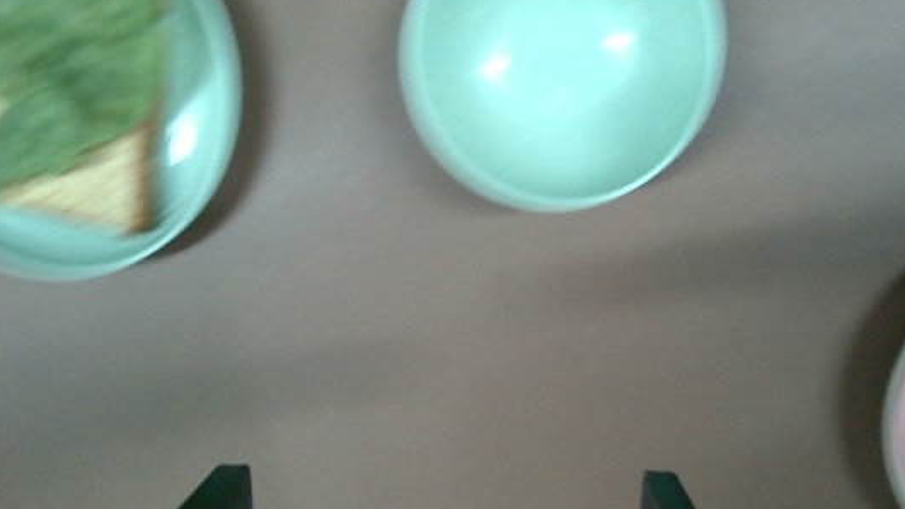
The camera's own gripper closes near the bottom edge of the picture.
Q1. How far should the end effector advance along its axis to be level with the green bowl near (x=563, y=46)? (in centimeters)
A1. 17.8 centimeters or so.

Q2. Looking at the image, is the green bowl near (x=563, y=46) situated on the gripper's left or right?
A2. Easy: right.

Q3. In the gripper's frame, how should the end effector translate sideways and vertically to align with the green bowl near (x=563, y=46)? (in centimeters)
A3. Go 4.7 centimeters right and 15.2 centimeters up.

